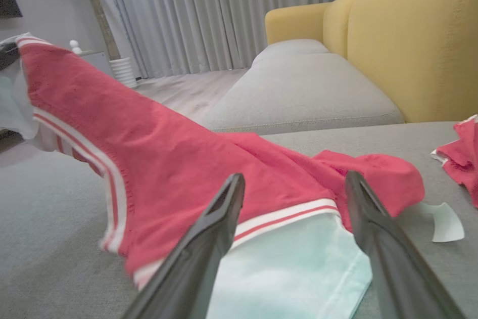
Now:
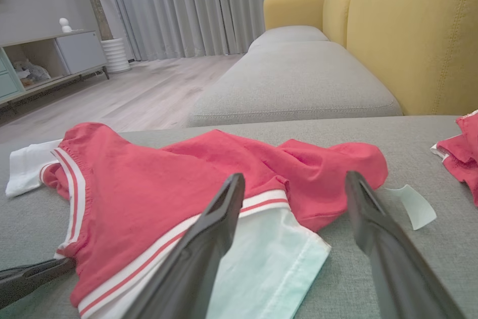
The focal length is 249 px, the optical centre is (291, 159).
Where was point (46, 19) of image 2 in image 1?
[57, 41]
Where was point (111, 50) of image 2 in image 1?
[120, 69]
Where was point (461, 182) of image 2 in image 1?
[459, 185]
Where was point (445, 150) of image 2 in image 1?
[445, 155]
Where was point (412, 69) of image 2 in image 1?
[411, 78]
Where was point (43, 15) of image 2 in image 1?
[54, 38]
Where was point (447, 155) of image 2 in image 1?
[447, 159]
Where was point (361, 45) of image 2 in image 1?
[361, 56]
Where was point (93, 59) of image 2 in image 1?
hidden
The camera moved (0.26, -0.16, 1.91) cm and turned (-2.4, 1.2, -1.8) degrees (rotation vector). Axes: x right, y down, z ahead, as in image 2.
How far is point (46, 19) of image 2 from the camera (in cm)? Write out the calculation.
In image 1: (57, 41)
Lens distortion: too large to triangulate
Depth by eye ≈ 222.9 cm
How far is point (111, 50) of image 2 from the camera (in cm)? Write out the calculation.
In image 1: (120, 69)
Lens distortion: small
Without the rotation = (120, 69) rotated by (2.4, -1.2, 1.8) degrees = (112, 50)
Disparity in x = 112 − 111 = 1 px, too small to triangulate
Depth by eye ≈ 272.6 cm
